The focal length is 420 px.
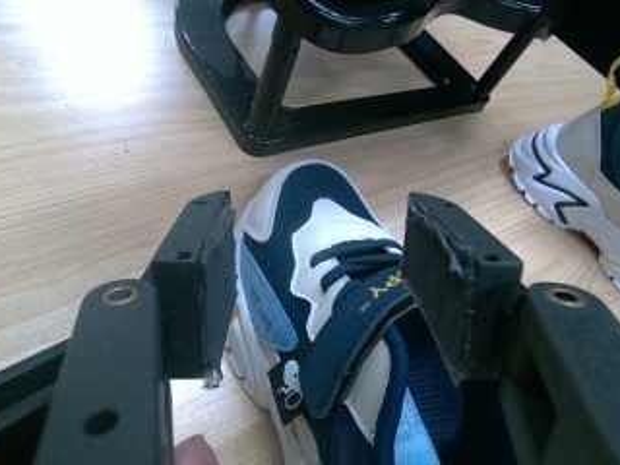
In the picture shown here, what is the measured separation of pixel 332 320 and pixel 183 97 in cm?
21.5

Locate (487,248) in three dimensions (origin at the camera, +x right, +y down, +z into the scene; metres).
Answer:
(0.034, 0.003, 0.083)

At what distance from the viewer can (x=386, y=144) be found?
0.334 m

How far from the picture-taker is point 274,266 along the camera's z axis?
18.4 centimetres

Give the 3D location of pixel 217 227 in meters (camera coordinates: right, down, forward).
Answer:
(-0.020, -0.001, 0.092)

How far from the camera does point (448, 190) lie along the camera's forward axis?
1.074 ft

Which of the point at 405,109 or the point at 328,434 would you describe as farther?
the point at 405,109

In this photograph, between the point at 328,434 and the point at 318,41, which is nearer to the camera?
the point at 328,434

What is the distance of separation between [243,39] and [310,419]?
0.313 m

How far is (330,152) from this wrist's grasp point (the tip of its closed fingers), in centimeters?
20.7

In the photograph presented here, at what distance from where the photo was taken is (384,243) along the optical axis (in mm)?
191

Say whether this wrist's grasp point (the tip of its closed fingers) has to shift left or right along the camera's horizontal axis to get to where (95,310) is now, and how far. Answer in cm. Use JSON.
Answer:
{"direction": "left", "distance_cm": 3.6}

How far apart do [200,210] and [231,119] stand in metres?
0.198

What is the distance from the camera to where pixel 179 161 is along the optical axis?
0.842ft

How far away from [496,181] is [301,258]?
9.49 inches

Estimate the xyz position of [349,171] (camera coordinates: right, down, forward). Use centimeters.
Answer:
(2.8, -4.4, 30.2)

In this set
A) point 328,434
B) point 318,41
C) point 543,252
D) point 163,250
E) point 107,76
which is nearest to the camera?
point 163,250

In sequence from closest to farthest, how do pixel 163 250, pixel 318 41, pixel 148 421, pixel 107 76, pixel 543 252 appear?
pixel 148 421 → pixel 163 250 → pixel 318 41 → pixel 107 76 → pixel 543 252

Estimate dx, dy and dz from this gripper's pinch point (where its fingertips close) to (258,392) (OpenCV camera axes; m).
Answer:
(-0.023, 0.075, 0.075)

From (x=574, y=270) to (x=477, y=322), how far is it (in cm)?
29.5

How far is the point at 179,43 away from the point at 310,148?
0.434 feet

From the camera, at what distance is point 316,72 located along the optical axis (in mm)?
358

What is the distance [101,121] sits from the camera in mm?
255

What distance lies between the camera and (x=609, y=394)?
54 millimetres

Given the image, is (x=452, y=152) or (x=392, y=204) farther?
(x=452, y=152)

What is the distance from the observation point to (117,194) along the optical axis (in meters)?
0.229

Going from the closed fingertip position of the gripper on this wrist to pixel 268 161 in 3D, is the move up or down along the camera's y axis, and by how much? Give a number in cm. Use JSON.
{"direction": "up", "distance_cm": 4.3}
